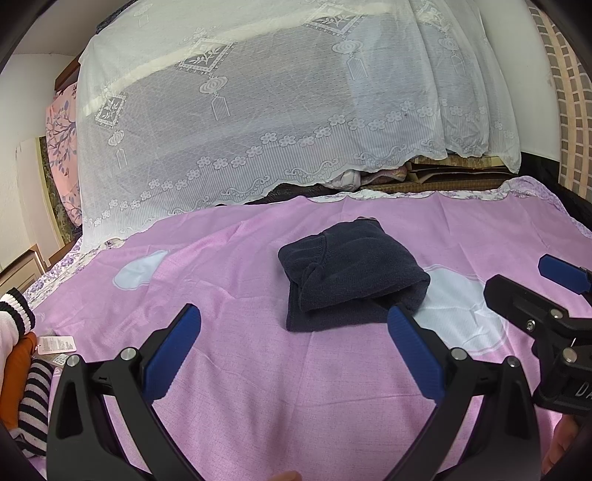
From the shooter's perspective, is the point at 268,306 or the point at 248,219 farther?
the point at 248,219

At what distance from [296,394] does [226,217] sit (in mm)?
488

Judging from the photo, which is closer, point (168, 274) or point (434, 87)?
point (168, 274)

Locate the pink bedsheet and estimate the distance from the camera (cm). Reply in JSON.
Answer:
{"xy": [241, 370], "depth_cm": 20.0}

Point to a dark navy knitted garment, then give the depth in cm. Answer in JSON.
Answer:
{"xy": [348, 276], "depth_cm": 24.3}

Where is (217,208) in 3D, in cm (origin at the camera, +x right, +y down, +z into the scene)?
(-22.5, -10.1, 63.9)

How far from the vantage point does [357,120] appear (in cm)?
58.2

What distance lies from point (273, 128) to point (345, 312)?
1.954 ft

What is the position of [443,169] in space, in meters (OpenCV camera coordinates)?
(0.489, -0.240, 0.599)

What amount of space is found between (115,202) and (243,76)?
0.665 metres

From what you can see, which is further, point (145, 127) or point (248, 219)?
point (145, 127)

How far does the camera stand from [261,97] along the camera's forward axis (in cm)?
59.2

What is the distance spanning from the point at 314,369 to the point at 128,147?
90.2cm

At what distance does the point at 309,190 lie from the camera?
2.322 feet

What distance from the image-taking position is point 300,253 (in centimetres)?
33.3

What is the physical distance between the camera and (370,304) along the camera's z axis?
0.244 meters

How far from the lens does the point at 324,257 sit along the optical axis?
31.4cm

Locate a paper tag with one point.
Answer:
[56,344]

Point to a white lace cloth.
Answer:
[259,111]

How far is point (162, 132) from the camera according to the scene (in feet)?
2.039

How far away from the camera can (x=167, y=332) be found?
80 millimetres
